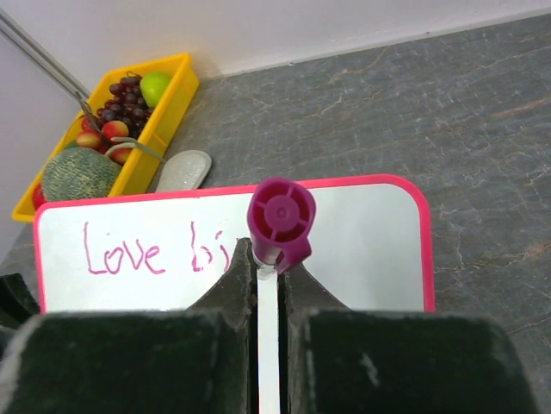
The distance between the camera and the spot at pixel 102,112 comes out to 0.644 m.
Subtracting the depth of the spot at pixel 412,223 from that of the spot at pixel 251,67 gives 0.440 m.
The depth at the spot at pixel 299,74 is 0.564 m.
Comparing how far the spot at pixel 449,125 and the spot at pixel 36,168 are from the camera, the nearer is the spot at pixel 449,125.
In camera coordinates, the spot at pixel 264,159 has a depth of 0.496 m.
